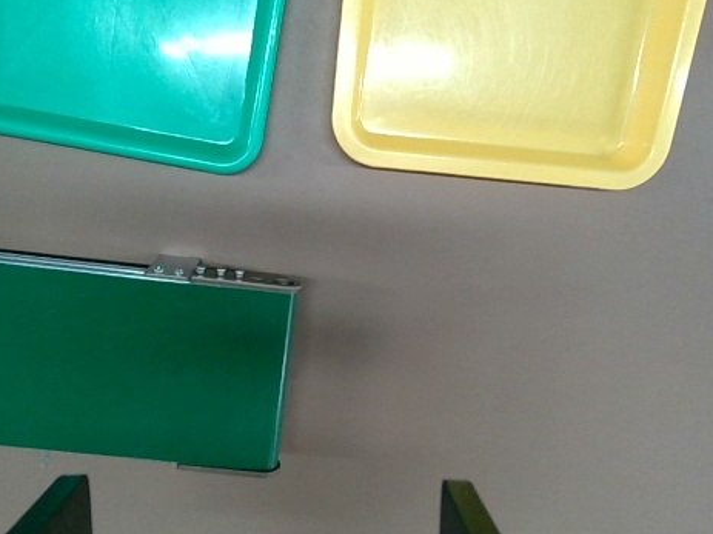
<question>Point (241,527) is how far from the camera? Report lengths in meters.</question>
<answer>0.559 m</answer>
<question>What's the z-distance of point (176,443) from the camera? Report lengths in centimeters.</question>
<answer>46.0 cm</answer>
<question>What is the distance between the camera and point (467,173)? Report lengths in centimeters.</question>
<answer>47.6 cm</answer>
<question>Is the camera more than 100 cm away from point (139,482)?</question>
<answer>no</answer>
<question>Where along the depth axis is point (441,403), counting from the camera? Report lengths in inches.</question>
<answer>21.5 in</answer>
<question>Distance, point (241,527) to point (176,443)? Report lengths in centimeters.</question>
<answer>15.1 cm</answer>
